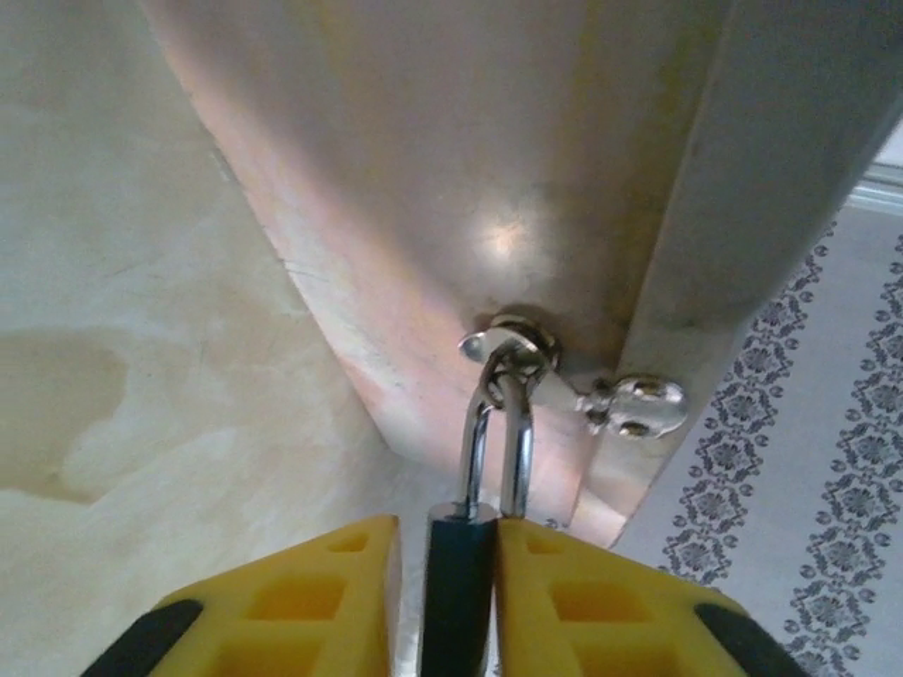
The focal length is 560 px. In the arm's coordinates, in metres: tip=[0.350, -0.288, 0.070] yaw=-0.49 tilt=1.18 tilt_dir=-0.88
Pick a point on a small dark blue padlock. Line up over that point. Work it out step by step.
Small dark blue padlock: pixel (457, 608)
Where the gripper would land: (197, 435)
Error right in the image: about -0.009 m (measured in the arm's xy plane; from this camera angle, the point appears right of the landing spot)
Error up in the image: about 0.001 m
Image right, in the arm's axes = (cos(yaw), sin(yaw)) = (cos(-0.49), sin(-0.49)) = (0.882, -0.471)
Image up, in the arm's axes = (-sin(yaw), cos(yaw)) = (0.471, 0.882)
Move = error right * image right + error up * image up = -0.009 * (0.882, -0.471) + 0.001 * (0.471, 0.882) = (-0.007, 0.005) m
New position = tip + move = (0.350, -0.288) + (-0.007, 0.005) = (0.343, -0.283) m
Length of the move = sqrt((-0.007)^2 + 0.005^2) = 0.009 m
Already lined up (within 0.02 m)? 0.009 < 0.02, so yes
